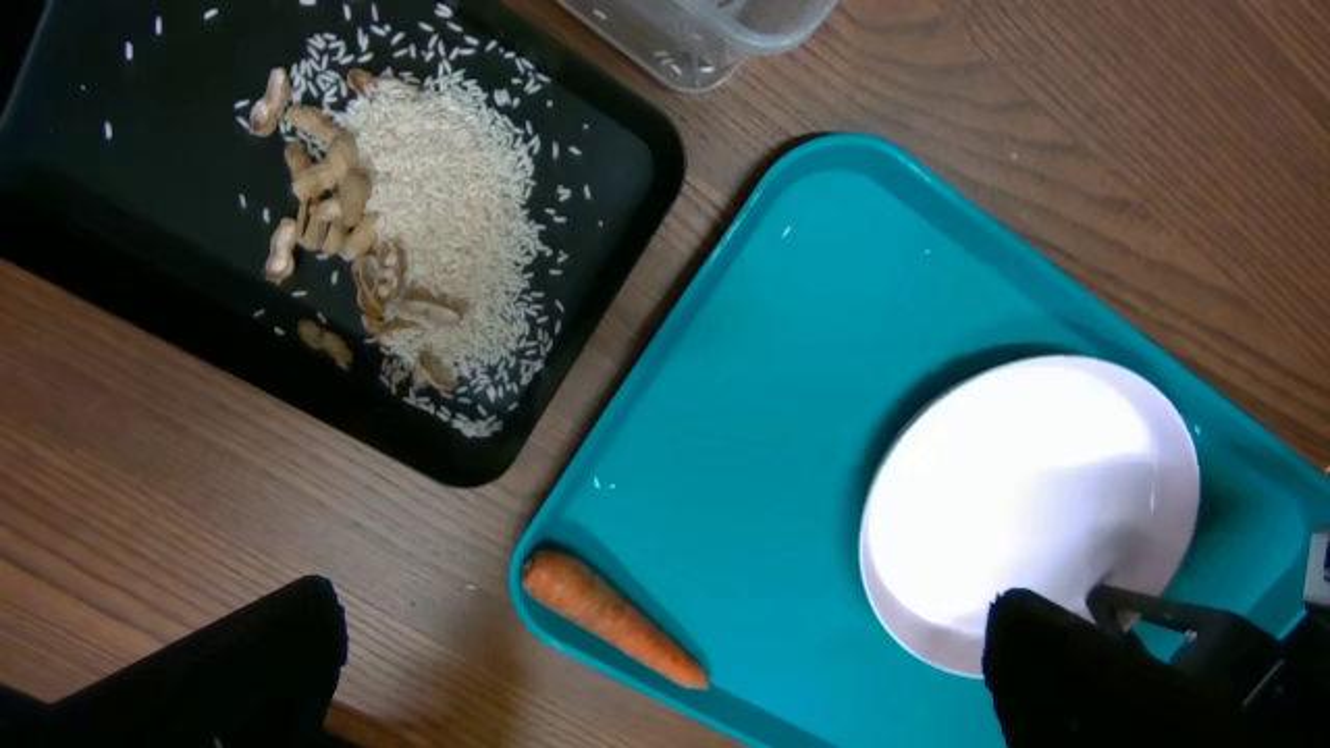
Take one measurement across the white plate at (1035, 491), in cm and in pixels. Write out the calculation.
True span ≈ 18.8 cm
Opposite edges: (862, 580), (1185, 430)
Span in pixels = √((1185 − 862)² + (580 − 430)²) = 356 px
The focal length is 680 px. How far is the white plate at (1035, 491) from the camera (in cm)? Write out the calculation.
Distance from the camera = focal length × true span ÷ span in pixels = 680 × 18.8 ÷ 356 = 35.9 cm
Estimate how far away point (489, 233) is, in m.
0.31
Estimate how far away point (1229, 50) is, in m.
0.32
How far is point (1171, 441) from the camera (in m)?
0.36
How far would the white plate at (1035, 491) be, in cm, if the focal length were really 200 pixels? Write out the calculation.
Distance from the camera = focal length × true span ÷ span in pixels = 200 × 18.8 ÷ 356 = 10.6 cm
